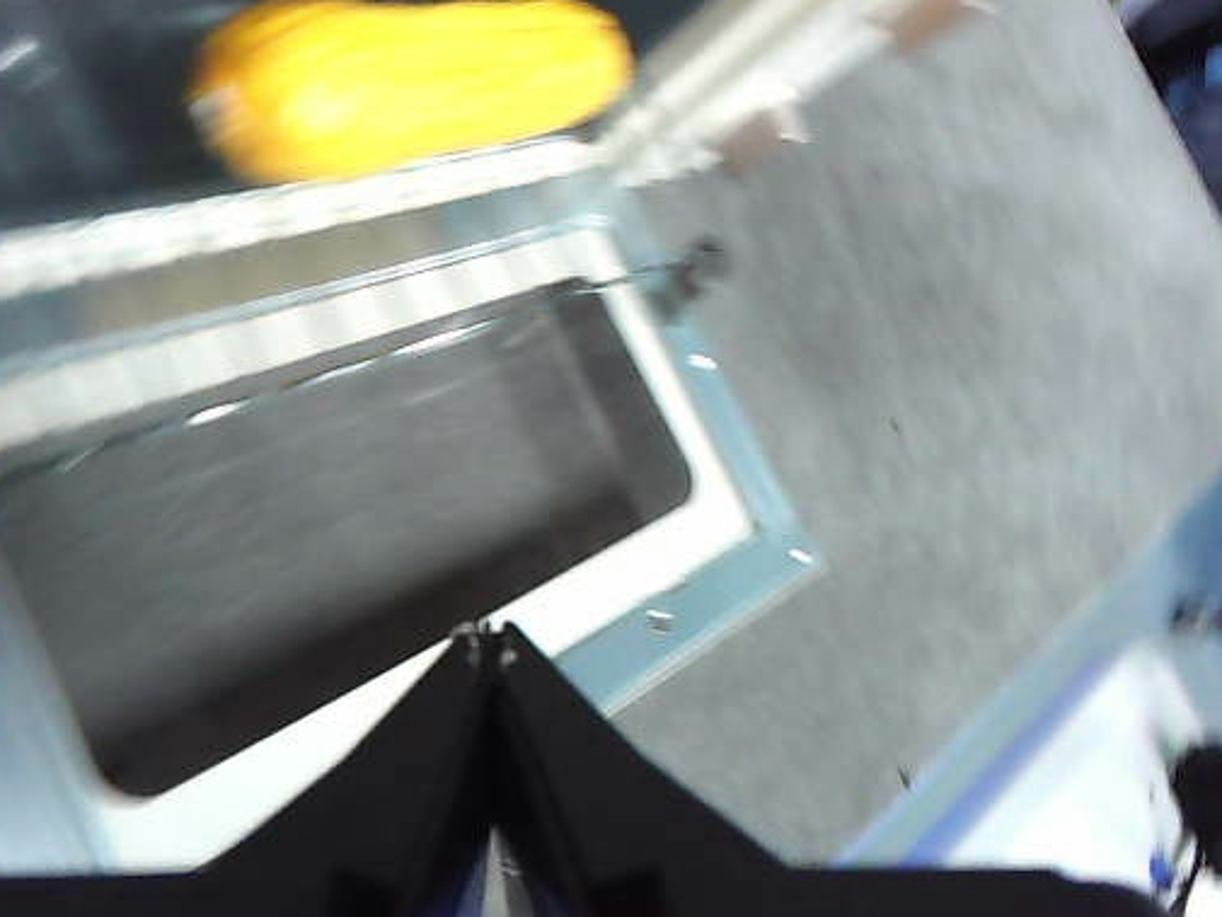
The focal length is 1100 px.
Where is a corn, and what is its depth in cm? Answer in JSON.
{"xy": [412, 78], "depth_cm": 27.9}
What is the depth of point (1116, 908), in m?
0.054
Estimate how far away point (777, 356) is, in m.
0.495
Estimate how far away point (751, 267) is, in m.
0.504
